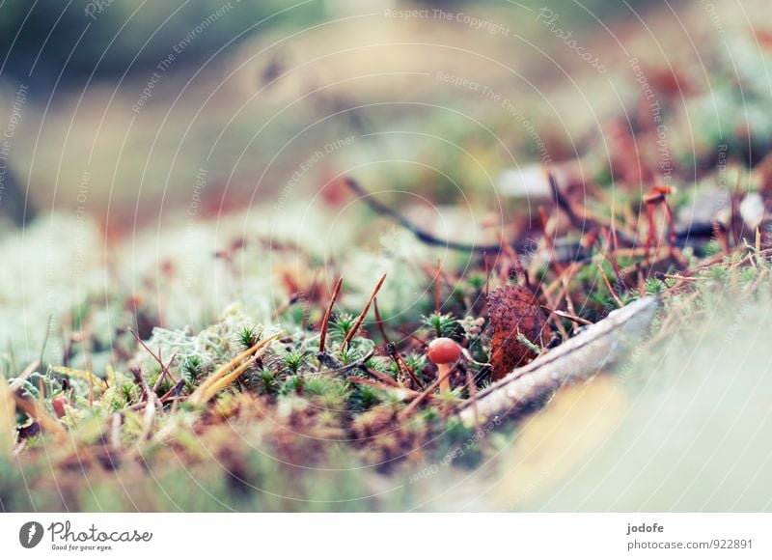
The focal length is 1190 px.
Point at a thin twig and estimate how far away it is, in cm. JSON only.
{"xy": [413, 227], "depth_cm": 47.1}
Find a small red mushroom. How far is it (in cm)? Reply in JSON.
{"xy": [444, 359], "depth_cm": 40.3}
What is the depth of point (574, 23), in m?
0.48
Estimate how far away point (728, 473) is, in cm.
43.2
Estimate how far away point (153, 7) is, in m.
0.47
